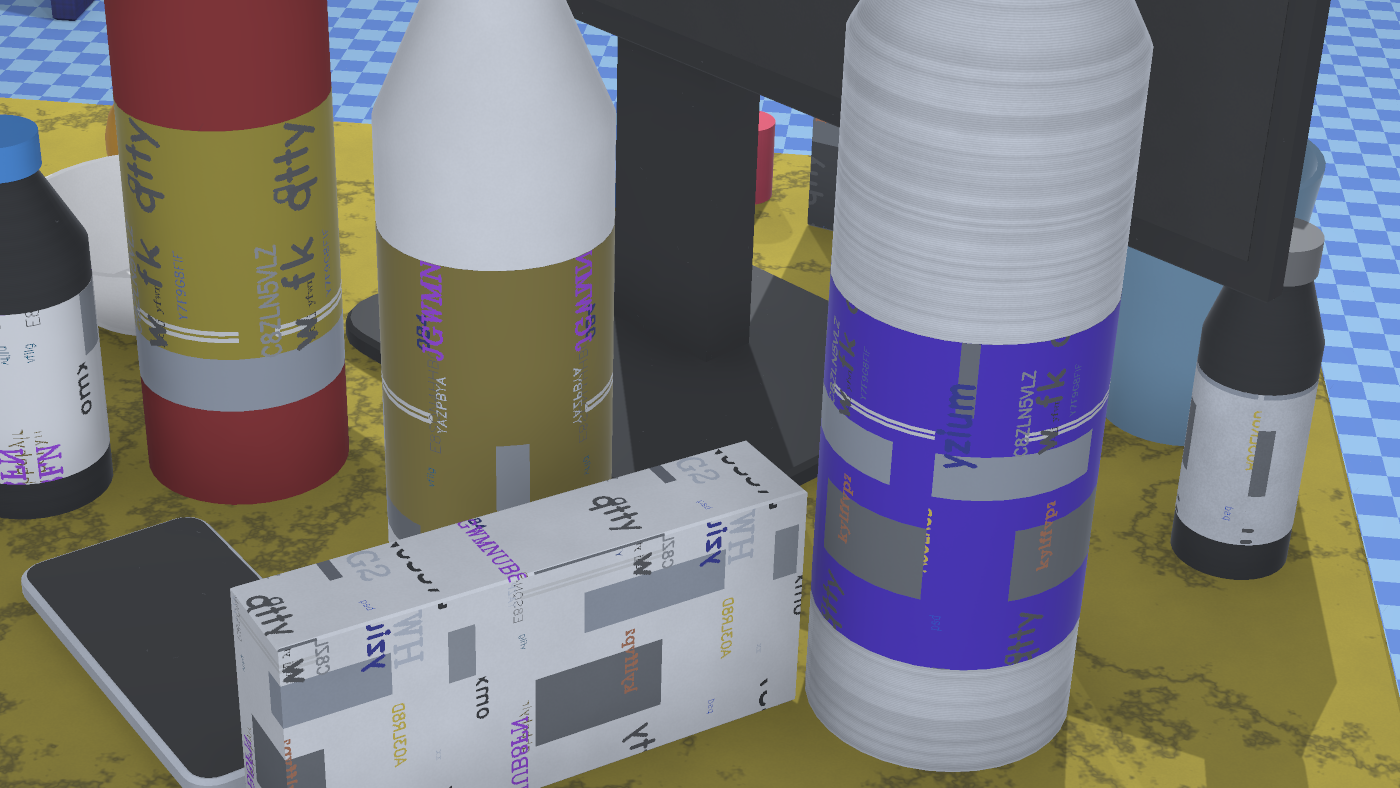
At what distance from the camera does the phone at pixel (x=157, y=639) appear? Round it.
81 cm.
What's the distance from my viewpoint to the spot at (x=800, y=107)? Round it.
88 cm.
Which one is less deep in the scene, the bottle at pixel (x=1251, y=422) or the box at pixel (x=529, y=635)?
The box.
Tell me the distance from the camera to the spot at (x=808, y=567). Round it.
87 cm.
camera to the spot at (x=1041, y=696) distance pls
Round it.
77 cm.
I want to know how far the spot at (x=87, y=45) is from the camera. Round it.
306 cm.
